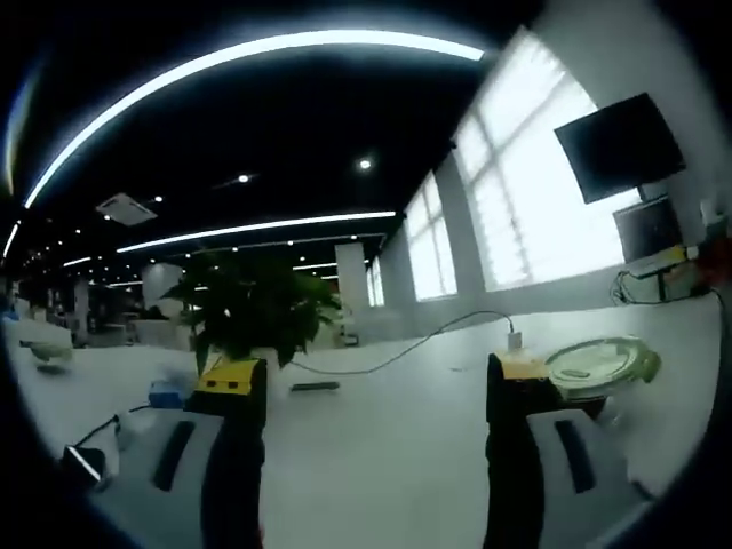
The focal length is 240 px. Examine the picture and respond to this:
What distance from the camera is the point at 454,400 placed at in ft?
1.151

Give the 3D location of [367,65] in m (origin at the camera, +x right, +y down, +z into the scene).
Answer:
(-0.059, -1.846, 1.701)

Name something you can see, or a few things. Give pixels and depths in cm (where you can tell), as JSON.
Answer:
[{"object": "green lid", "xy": [601, 366]}, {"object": "white table", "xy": [378, 458], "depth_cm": 21.7}, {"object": "white plug", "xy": [511, 337], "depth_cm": 58.0}, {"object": "potted plant", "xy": [257, 309], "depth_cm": 36.7}]

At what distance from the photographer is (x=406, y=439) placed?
0.253 metres

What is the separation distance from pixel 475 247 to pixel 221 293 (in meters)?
2.475

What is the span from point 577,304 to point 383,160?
287.4cm

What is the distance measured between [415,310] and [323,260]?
2462 mm

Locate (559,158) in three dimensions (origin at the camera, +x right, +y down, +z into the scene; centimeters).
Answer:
(126.4, -71.5, 116.6)

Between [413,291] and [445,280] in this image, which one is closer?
[445,280]

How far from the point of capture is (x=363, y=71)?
1.761 meters

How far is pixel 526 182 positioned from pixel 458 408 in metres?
1.857

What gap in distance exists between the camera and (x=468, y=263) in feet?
8.457

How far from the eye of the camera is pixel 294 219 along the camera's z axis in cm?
410.3

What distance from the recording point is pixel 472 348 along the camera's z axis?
0.705m

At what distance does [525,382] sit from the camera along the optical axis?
0.254 feet

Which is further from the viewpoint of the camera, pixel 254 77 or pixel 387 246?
pixel 387 246

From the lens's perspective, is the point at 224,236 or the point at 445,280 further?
the point at 224,236

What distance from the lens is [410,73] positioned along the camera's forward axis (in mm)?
1818
